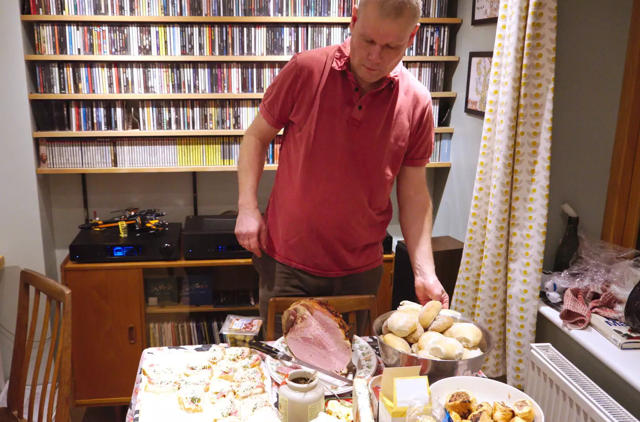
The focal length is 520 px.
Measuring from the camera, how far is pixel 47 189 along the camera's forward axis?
9.04ft

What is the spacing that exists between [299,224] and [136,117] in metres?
1.50

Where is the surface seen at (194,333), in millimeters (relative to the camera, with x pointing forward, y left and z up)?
(2761, 666, -651)

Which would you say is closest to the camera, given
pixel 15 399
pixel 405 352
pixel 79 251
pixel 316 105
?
pixel 405 352

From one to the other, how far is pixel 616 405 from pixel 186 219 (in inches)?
82.1

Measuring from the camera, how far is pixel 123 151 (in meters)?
2.62

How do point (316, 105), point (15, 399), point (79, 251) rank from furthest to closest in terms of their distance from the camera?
point (79, 251) → point (15, 399) → point (316, 105)

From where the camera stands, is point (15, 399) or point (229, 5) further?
point (229, 5)

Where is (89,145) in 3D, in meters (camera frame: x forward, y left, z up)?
(2.58, 1.14, 0.33)

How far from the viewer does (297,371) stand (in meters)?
1.06

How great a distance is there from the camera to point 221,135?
2663mm

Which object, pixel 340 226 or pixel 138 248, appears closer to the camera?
pixel 340 226

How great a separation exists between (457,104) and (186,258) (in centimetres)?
161

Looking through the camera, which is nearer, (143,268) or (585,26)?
(585,26)

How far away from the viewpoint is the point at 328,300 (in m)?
1.47

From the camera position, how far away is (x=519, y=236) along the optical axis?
1.90 meters

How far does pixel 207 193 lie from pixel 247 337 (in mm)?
1711

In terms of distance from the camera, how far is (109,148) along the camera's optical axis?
8.54ft

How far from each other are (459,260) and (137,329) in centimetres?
161

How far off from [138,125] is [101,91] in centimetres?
23

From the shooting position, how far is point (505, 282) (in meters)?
1.98

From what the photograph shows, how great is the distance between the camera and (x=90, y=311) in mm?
2480

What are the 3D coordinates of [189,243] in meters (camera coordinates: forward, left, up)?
(2.51, 0.63, -0.16)
